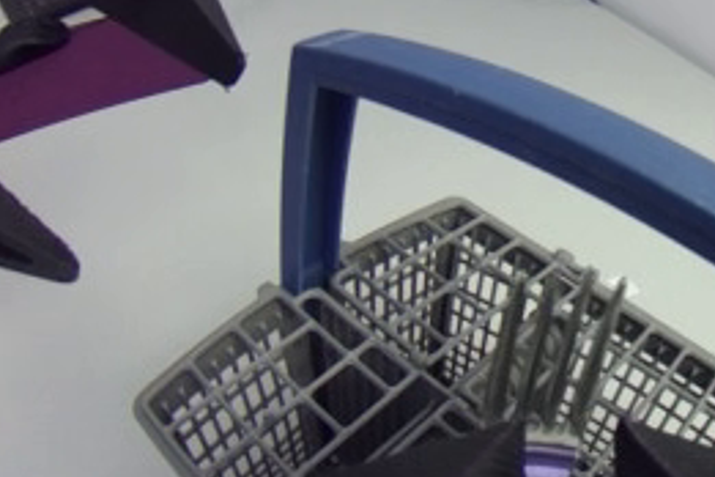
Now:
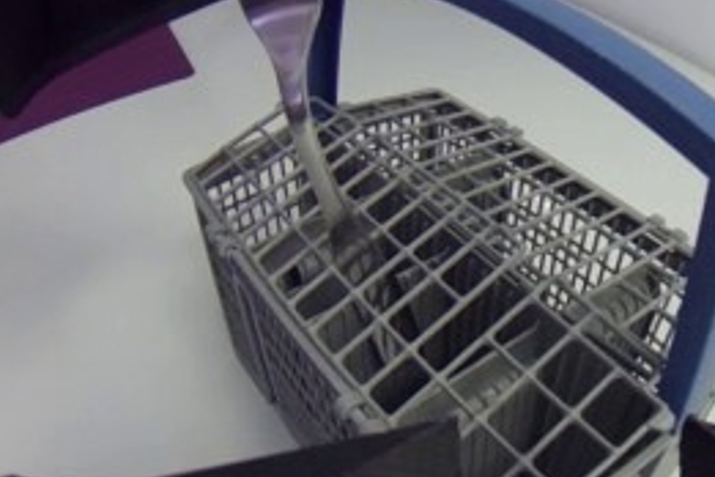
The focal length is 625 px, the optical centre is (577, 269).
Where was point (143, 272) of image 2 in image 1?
[141, 350]
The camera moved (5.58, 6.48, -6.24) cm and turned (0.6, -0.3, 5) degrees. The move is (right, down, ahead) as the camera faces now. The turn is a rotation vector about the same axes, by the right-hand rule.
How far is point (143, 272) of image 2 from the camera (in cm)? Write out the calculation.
Match in image 1: (141, 350)
Lens distortion: too large to triangulate
Depth by eye ≈ 33.9 cm
